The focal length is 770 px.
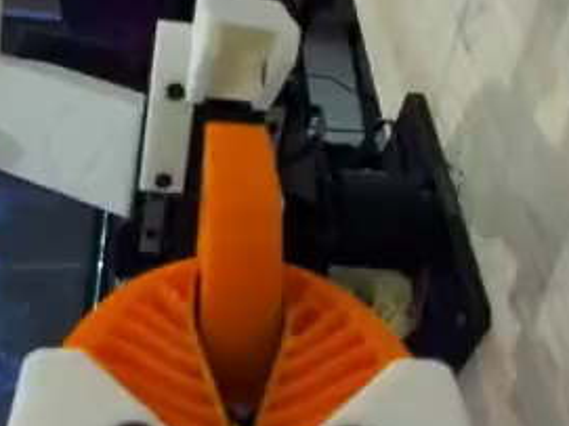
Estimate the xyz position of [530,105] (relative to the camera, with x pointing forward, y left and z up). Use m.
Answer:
(0.405, -0.124, 0.055)

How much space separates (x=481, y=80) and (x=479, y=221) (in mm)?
84

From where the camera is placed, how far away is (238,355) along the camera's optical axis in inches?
5.66

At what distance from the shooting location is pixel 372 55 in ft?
2.219

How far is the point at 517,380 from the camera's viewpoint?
1.291ft

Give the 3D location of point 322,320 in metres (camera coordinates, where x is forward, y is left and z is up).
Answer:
(0.147, -0.007, -0.020)

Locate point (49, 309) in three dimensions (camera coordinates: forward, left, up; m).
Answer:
(2.389, 0.750, -0.308)

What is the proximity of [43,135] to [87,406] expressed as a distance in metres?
0.265

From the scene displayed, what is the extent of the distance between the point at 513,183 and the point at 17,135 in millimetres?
255

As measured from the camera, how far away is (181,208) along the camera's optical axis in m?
0.339

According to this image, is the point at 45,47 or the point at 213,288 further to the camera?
the point at 45,47

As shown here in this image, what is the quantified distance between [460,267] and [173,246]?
18.1 centimetres

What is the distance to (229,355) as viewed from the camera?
144 mm

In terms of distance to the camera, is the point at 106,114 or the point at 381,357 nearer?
the point at 381,357

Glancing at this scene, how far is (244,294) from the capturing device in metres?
0.144

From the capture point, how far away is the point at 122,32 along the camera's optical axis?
6.314 ft

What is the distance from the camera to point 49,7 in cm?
300.3

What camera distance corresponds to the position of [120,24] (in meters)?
1.908

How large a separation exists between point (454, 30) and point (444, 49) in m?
0.017

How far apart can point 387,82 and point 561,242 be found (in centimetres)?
29.4

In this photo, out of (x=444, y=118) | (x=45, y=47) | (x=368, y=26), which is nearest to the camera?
(x=45, y=47)

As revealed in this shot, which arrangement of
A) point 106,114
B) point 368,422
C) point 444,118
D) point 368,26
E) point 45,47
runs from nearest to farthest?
1. point 368,422
2. point 106,114
3. point 45,47
4. point 444,118
5. point 368,26
